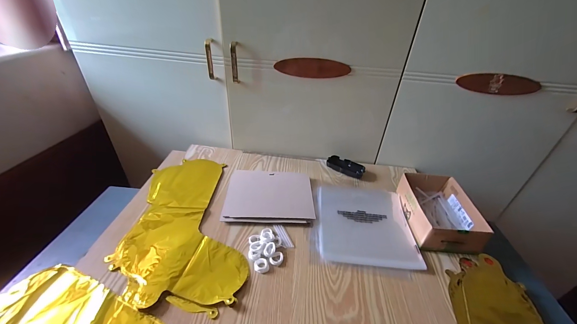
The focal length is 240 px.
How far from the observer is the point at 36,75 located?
0.799 meters

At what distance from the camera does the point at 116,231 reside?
0.517 metres

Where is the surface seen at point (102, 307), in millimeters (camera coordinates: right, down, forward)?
(-302, 238, 397)

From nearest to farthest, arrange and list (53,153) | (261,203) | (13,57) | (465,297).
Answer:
(465,297)
(261,203)
(13,57)
(53,153)

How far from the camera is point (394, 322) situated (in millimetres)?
404

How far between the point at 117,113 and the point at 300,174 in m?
0.690

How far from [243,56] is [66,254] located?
0.598 meters

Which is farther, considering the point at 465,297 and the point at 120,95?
the point at 120,95

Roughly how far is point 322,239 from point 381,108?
415 mm

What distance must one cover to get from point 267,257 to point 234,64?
475 millimetres

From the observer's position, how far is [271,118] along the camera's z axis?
738 mm

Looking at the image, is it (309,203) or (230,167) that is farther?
(230,167)

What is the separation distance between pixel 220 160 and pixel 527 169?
0.944 metres

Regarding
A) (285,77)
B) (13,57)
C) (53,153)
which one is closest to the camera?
(285,77)

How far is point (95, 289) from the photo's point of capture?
41.8cm

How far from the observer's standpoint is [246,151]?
791mm

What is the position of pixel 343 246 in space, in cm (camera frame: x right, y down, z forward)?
(11.7, 18.0, 51.7)

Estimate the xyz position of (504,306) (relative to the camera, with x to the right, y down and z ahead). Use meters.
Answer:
(0.387, 0.259, 0.436)

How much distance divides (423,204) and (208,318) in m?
0.535

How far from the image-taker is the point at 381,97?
68.5cm

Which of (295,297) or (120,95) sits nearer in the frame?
(295,297)

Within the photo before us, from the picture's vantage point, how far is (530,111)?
691mm

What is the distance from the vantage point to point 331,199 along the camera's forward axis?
24.12 inches
